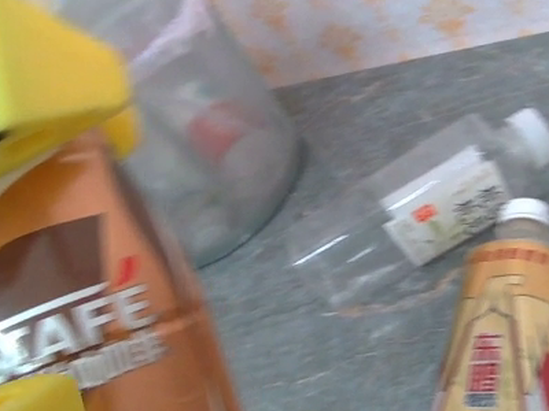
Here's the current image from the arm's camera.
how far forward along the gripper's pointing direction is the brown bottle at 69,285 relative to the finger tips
2.9 cm.
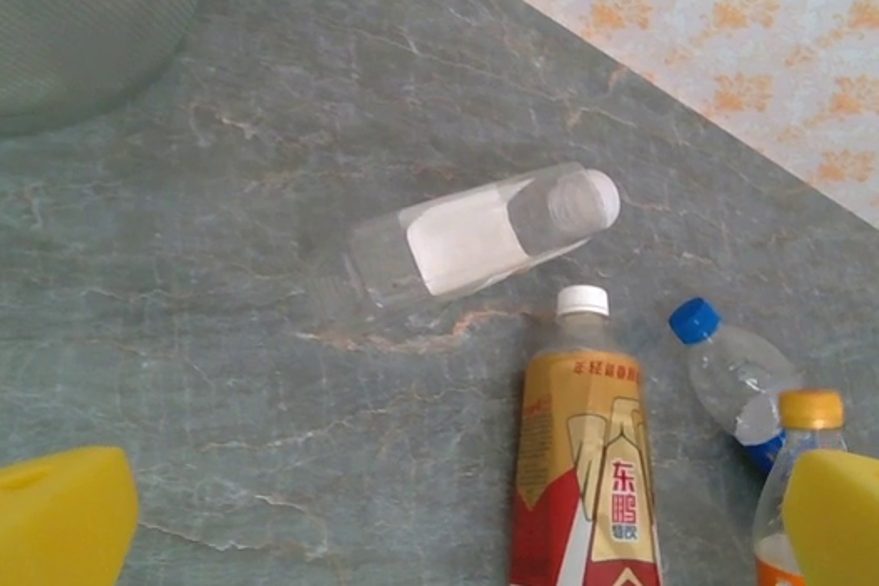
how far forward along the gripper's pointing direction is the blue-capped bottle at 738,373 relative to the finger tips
28.5 cm.
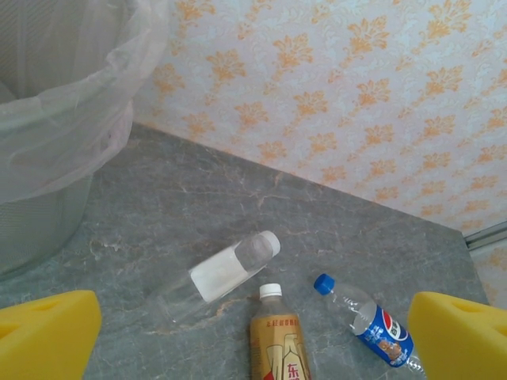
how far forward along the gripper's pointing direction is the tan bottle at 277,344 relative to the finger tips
18.7 cm.
